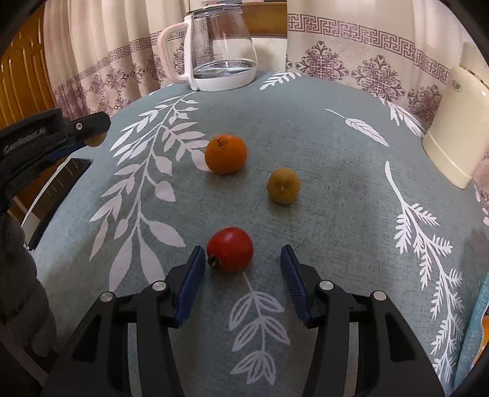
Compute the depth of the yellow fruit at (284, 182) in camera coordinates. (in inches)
about 5.5 inches

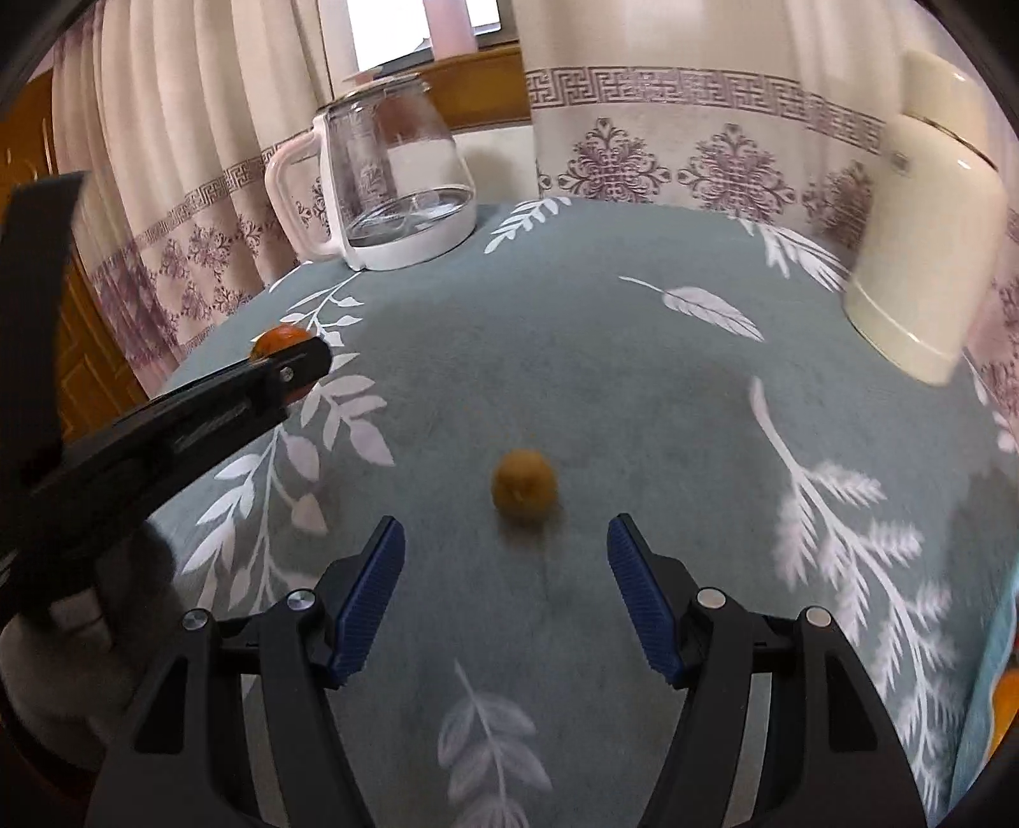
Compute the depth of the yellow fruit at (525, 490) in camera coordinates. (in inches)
about 5.8 inches

